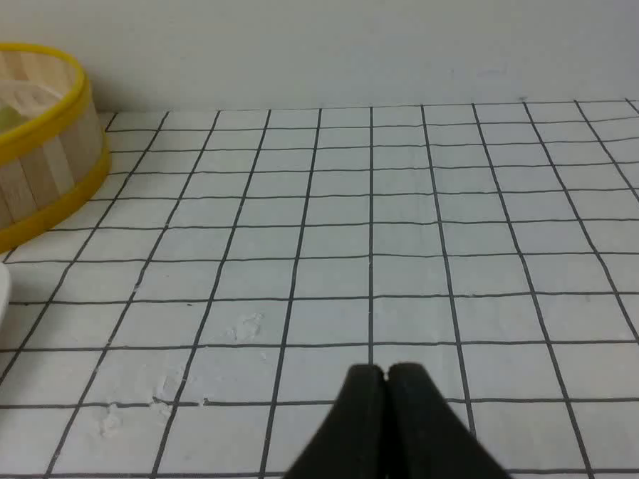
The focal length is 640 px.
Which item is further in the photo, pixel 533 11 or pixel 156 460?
pixel 533 11

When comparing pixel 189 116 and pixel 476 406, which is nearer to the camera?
pixel 476 406

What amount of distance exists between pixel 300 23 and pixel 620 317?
0.355 m

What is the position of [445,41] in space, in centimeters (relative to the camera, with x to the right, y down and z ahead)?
(10.8, -16.9, 54.8)

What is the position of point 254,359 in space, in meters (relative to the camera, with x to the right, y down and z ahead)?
(-0.034, 0.063, 0.342)

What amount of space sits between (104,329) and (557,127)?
37.6 centimetres

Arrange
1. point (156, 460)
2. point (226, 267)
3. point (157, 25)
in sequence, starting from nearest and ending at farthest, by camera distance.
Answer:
point (156, 460), point (226, 267), point (157, 25)

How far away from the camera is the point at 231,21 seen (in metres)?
0.556

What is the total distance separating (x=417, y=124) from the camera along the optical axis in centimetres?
54.8

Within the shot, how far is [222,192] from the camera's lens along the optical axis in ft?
1.593

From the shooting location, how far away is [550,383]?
30.9cm

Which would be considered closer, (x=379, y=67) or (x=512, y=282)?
(x=512, y=282)

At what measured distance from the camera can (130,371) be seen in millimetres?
345

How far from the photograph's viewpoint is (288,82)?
1.917 feet

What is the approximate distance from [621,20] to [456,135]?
0.167 metres

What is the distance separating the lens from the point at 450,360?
327 mm

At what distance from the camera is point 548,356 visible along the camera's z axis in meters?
0.323

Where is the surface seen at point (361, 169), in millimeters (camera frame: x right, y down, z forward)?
(32, -54, 494)

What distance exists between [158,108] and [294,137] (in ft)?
0.486

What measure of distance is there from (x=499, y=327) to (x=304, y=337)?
10.5 cm

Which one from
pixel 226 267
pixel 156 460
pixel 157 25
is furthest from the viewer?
pixel 157 25

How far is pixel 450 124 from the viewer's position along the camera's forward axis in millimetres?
542

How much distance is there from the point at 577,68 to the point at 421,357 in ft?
1.138
